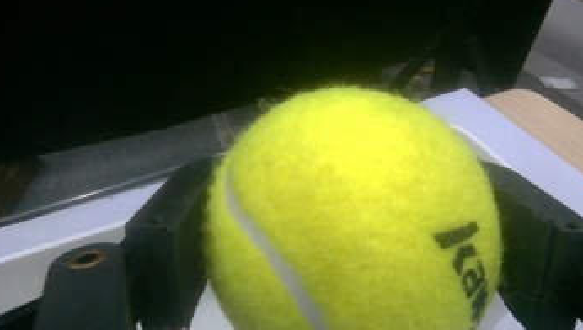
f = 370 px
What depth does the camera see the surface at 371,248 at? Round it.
approximately 6 cm
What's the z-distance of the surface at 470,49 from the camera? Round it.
approximately 127 cm
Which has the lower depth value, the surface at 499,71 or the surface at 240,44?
the surface at 240,44
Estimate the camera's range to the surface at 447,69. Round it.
approximately 139 cm
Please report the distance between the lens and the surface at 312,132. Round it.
approximately 6 cm
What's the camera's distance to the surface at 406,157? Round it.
approximately 6 cm
